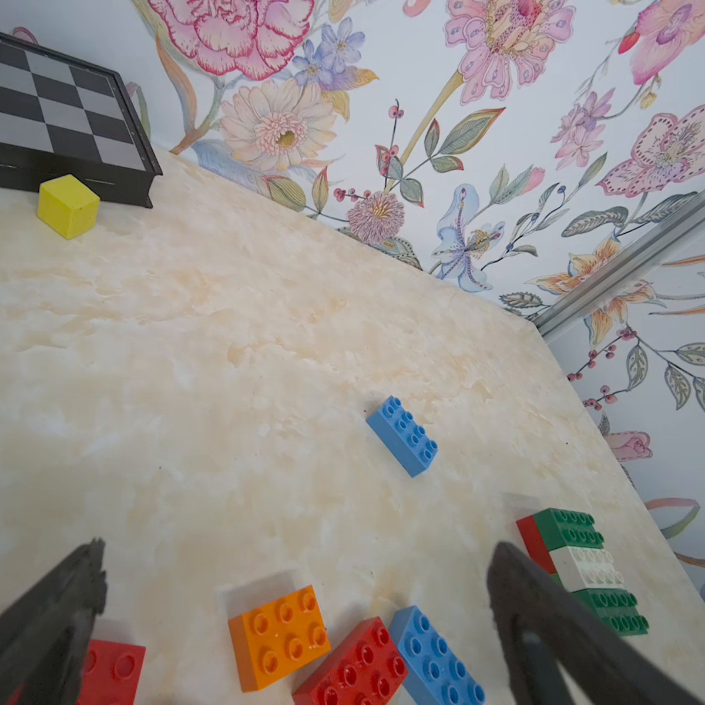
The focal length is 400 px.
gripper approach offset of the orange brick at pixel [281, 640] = 59 millimeters
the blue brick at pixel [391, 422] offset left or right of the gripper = 84 millimeters right
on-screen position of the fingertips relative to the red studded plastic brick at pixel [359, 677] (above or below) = Above
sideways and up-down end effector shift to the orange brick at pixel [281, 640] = 9 millimeters left, then 138 millimeters down
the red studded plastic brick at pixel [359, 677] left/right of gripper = Right
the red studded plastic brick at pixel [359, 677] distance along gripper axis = 55 millimeters
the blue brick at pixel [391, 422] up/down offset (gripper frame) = 131 millimeters down
